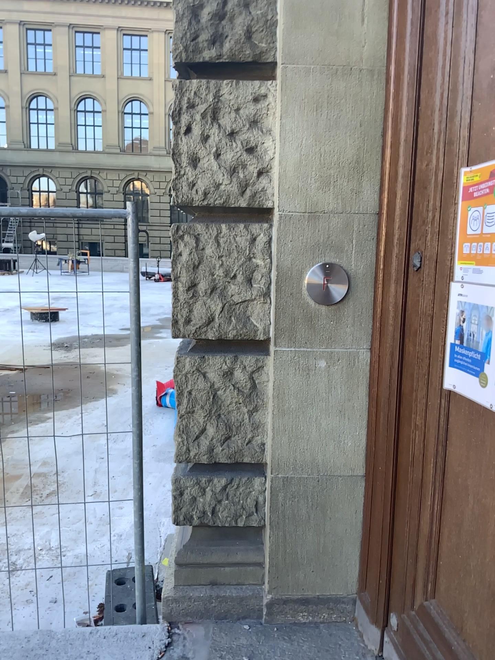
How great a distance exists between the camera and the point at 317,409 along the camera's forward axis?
211cm

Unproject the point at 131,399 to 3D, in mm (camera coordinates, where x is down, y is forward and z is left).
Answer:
(321, 2285, 480)

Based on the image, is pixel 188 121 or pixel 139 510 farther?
pixel 139 510

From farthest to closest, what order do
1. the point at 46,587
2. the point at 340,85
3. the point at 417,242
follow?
the point at 46,587 → the point at 340,85 → the point at 417,242

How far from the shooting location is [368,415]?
2107 millimetres

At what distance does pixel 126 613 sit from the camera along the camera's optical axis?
2.61 meters

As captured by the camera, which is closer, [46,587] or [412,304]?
[412,304]

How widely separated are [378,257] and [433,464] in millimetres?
765

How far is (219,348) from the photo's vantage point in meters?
2.18

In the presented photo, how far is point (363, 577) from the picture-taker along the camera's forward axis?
2.11 metres

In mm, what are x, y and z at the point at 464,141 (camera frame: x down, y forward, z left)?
(-482, 1455, -579)

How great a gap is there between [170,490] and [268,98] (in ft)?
5.22

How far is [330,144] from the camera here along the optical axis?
1.97 m

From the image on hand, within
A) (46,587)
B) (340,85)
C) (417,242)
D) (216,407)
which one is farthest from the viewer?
(46,587)

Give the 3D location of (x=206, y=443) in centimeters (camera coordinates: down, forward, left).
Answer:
(48, 219, 16)

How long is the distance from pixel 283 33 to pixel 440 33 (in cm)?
56

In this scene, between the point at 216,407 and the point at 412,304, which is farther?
the point at 216,407

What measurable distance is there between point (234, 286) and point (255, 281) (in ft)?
0.27

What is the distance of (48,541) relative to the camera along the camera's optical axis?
329cm

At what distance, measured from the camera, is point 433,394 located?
5.35 feet

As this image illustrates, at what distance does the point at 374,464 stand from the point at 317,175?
1.10 m

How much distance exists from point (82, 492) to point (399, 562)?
169 centimetres

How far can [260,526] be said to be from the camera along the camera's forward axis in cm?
228
